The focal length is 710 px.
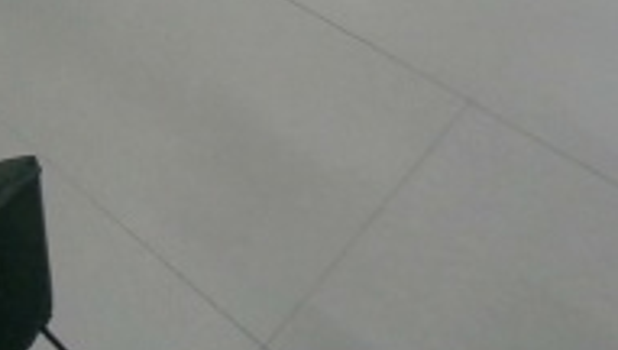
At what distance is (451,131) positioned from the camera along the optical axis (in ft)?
0.680

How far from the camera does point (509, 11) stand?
0.223m

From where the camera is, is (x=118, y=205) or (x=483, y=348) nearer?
(x=483, y=348)

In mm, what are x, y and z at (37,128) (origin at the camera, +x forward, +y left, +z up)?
(227, 90, 15)

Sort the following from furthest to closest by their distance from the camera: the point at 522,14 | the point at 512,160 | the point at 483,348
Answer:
the point at 522,14 > the point at 512,160 > the point at 483,348

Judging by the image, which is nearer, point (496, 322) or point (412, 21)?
point (496, 322)

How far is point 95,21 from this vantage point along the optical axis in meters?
0.245

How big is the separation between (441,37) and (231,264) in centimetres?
9.6

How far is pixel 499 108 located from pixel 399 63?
3.4 centimetres

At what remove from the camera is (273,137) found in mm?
214

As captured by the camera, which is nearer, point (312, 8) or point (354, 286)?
point (354, 286)

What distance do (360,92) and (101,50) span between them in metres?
0.091

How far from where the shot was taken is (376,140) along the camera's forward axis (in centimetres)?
20.9

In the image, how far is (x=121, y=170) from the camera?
0.710ft

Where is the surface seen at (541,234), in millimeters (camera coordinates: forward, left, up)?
(190, -62, -16)

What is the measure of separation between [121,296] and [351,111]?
8.6cm

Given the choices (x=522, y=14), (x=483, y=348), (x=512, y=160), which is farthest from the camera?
(x=522, y=14)

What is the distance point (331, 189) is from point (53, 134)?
0.094m

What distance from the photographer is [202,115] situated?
22.1 cm

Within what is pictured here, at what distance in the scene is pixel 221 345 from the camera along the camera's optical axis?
0.617ft

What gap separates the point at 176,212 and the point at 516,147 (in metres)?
0.100

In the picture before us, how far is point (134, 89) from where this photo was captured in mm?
229

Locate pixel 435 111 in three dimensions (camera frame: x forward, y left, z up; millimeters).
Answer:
(211, -37, 19)
